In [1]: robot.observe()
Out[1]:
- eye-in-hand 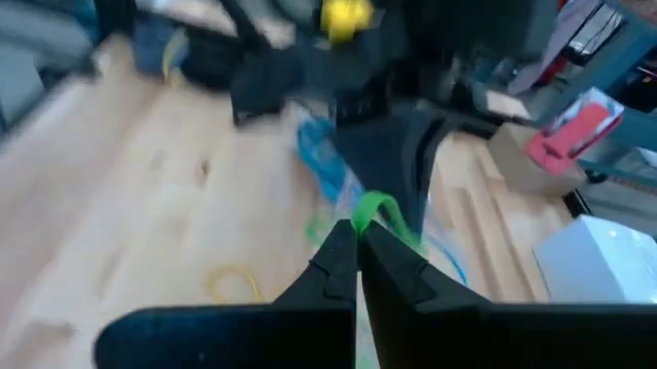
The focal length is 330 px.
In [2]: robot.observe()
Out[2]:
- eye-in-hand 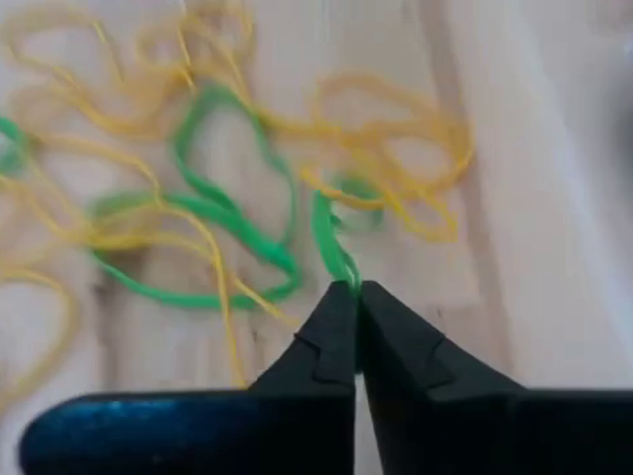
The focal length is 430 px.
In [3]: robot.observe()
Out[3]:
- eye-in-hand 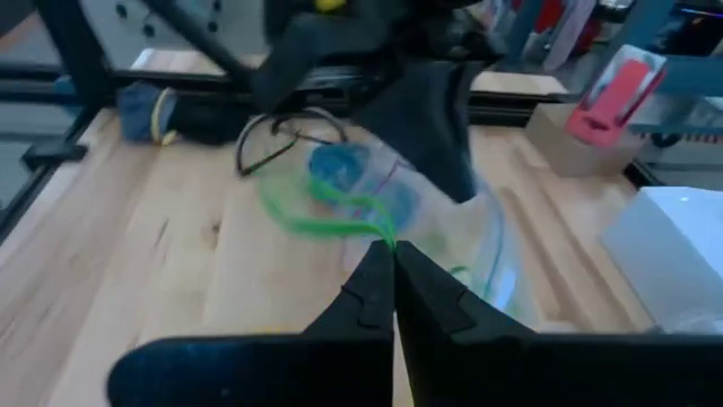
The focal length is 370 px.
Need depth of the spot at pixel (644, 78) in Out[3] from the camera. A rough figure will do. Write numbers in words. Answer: Seventeen inches.
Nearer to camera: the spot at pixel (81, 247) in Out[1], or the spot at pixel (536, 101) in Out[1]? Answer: The spot at pixel (81, 247) in Out[1].
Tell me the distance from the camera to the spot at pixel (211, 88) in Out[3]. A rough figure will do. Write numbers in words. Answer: Twenty inches.
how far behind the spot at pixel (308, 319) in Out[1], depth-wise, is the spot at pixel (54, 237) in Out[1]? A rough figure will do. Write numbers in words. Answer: Nine inches.
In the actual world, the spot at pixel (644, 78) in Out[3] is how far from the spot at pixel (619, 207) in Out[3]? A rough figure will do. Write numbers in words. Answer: Six inches.
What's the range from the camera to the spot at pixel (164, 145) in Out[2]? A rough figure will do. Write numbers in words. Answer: Seven inches.
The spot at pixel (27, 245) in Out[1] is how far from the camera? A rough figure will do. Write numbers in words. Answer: Ten inches.
